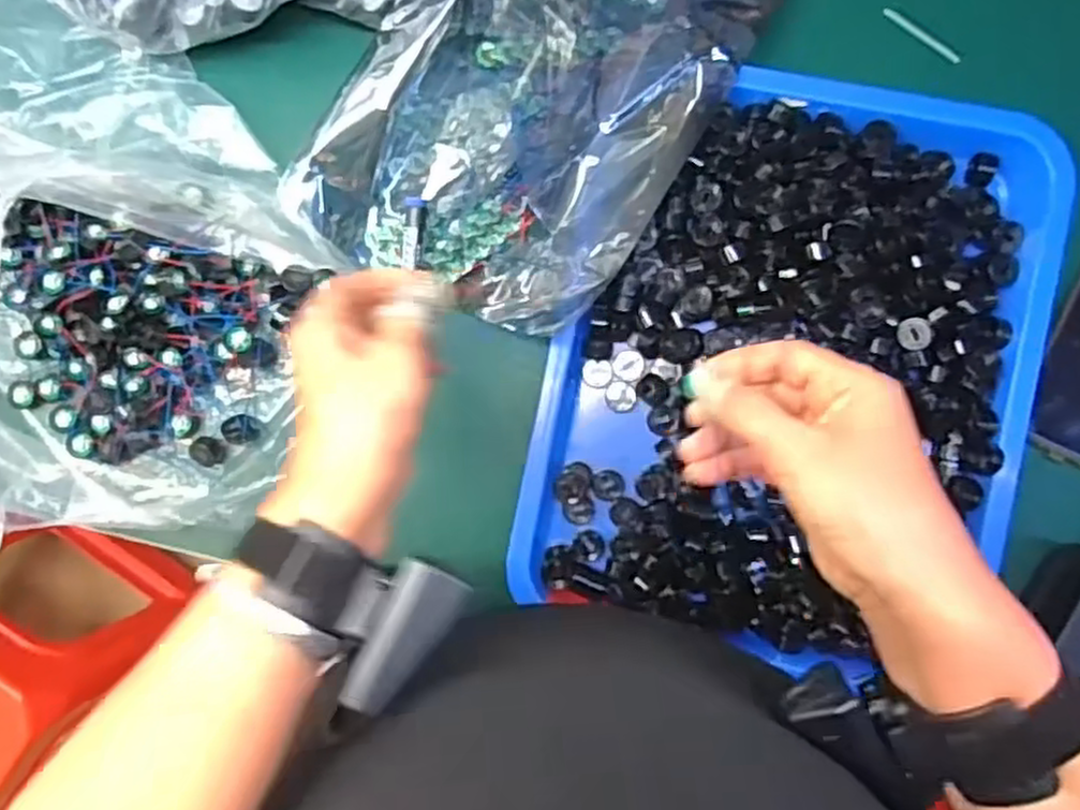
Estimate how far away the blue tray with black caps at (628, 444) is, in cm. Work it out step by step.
Edges: (549, 340), (1046, 340)
True size ≈ 32.1 cm
Size in the image = 1046 − 549 = 497 px
Focal length ≈ 780 px
Distance = focal length × true size / size in the image = 780 × 32.1 / 497 = 50.4 cm
